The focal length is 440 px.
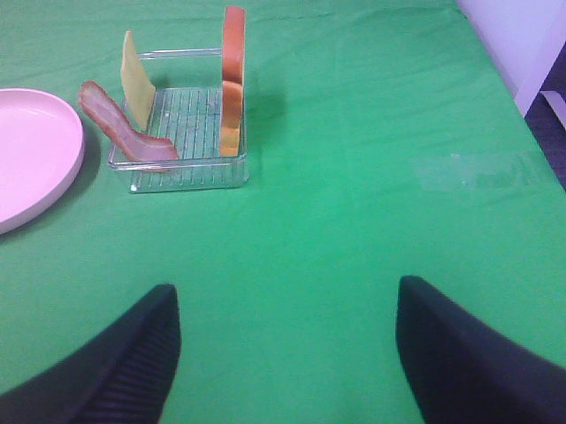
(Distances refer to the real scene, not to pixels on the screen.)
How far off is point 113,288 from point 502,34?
1.859 feet

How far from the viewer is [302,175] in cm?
46.8

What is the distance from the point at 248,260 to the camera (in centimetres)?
40.4

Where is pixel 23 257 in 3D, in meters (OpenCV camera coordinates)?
(-0.237, 0.056, 0.408)

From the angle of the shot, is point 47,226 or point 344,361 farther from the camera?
point 47,226

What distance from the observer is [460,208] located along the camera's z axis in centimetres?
43.9

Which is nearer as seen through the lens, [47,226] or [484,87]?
[47,226]

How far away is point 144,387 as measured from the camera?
3.63 inches

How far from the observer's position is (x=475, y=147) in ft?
1.616

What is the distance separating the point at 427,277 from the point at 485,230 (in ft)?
0.269

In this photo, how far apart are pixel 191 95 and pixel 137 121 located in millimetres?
84

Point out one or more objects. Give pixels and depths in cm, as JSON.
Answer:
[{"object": "bacon strip", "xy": [124, 128], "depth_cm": 45.1}, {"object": "bread slice", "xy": [233, 79], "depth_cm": 41.0}]

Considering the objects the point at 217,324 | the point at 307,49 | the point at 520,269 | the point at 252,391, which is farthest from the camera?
the point at 307,49

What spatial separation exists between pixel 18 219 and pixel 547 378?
44.3 centimetres

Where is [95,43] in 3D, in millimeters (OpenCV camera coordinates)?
(-263, -214, 625)

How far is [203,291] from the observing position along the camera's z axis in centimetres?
38.5

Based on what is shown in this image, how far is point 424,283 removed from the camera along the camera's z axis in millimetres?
112

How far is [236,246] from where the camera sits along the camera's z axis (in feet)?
1.356
